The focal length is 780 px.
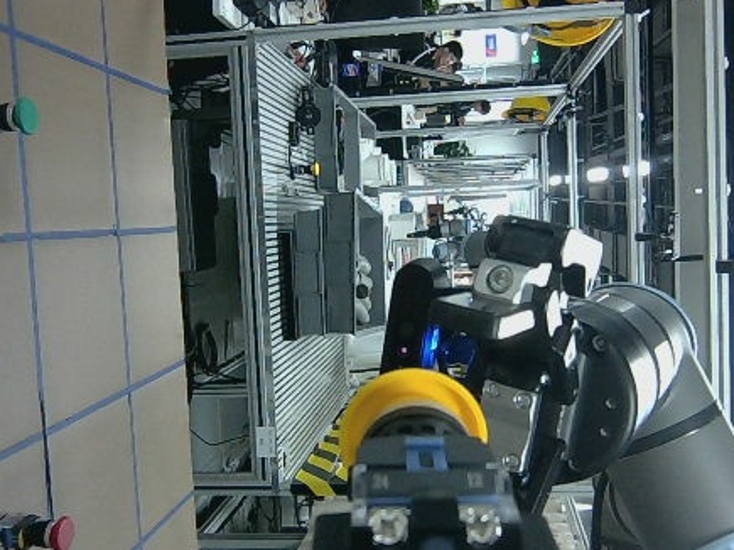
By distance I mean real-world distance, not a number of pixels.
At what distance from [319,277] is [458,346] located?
6.001 ft

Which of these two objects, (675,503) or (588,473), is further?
(675,503)

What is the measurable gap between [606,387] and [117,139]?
1012mm

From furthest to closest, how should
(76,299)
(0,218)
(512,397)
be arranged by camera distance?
(76,299), (0,218), (512,397)

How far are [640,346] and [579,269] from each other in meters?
0.094

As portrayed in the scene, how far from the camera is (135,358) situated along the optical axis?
1.215 metres

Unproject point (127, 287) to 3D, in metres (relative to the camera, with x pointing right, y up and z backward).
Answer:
(-0.366, -0.019, -1.195)

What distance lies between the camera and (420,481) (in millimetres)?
143

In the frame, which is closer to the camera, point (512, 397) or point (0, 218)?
point (512, 397)

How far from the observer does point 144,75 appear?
1273 mm

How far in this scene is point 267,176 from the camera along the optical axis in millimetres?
1881

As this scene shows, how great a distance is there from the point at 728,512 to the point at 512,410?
0.215m

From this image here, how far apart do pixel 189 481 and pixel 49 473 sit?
47.7 cm

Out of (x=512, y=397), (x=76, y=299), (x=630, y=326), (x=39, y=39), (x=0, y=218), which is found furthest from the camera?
(x=76, y=299)

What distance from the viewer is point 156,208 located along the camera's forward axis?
1.306 m

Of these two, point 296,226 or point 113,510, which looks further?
point 296,226

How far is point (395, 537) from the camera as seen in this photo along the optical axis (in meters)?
0.130

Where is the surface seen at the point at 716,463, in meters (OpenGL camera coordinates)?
(0.185, -0.100, -0.412)

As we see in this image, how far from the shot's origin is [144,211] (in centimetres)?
125.9

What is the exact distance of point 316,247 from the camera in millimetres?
2086

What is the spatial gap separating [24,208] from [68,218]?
9.8cm

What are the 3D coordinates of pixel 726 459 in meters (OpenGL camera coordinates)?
(0.192, -0.099, -0.415)

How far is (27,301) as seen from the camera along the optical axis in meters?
0.930
